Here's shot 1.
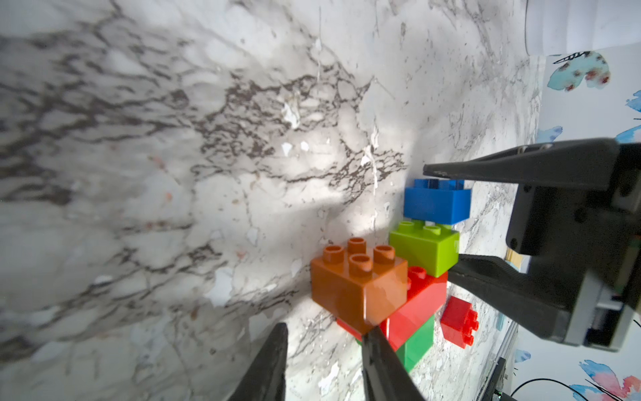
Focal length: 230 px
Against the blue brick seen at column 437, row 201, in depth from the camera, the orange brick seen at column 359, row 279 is closer.
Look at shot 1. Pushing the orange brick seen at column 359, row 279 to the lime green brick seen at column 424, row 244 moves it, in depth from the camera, farther
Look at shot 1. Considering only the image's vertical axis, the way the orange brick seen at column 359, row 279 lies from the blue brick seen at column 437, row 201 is down.
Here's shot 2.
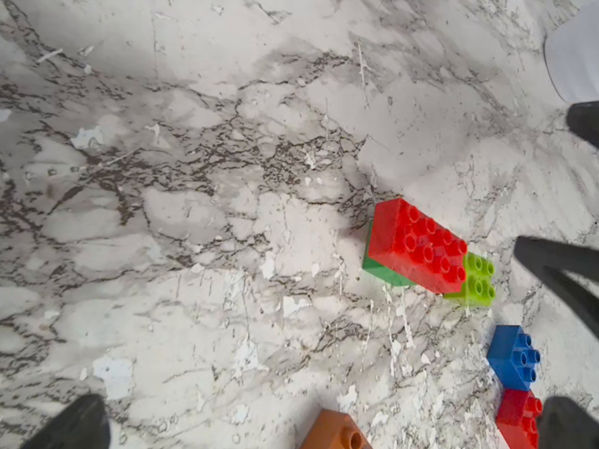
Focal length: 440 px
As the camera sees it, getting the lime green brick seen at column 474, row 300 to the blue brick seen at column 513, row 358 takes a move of 3 cm to the right, 4 cm down and 1 cm forward.
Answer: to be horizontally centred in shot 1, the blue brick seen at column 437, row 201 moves left.
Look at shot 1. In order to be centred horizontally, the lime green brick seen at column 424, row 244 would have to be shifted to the left.
